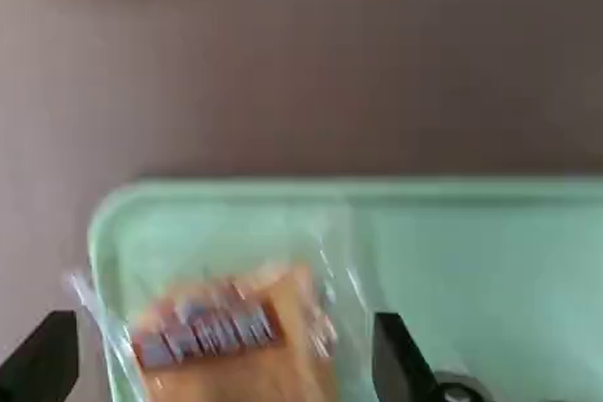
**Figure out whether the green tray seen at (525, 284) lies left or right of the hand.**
Right

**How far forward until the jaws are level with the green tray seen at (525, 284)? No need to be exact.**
6 centimetres

